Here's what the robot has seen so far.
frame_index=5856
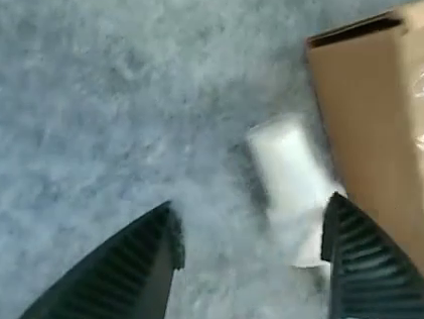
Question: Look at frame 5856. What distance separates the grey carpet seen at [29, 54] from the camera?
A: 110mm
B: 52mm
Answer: A

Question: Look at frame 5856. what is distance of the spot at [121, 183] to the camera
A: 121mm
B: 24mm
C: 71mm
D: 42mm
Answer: A

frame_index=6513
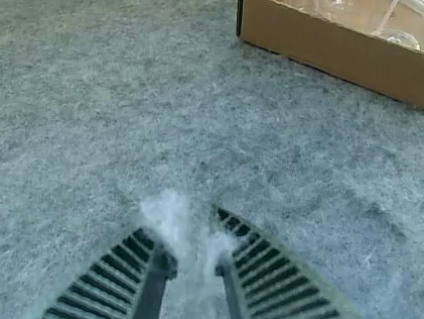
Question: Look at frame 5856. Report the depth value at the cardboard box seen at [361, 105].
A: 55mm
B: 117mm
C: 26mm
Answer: B

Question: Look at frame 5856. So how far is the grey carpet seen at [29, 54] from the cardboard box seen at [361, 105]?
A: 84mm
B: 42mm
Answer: A

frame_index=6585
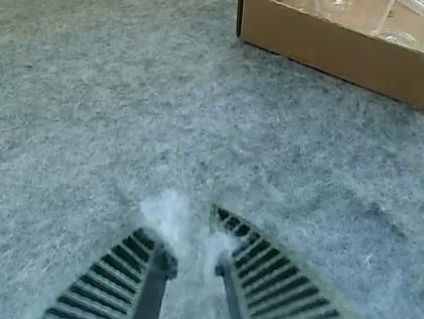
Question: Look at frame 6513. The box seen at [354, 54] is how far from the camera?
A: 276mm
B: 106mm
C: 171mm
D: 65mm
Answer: A

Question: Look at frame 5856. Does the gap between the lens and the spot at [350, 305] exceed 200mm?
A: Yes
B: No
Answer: B

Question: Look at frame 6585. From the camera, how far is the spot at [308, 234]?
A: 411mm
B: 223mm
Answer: B

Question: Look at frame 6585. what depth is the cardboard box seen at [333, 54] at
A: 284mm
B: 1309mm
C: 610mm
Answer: A

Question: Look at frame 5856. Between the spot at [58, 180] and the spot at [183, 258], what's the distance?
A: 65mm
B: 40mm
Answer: B

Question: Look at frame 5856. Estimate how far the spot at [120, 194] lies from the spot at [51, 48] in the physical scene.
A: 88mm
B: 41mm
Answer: B

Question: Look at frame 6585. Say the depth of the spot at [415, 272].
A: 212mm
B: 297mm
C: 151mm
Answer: A

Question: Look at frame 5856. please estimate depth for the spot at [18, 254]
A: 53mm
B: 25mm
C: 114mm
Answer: C

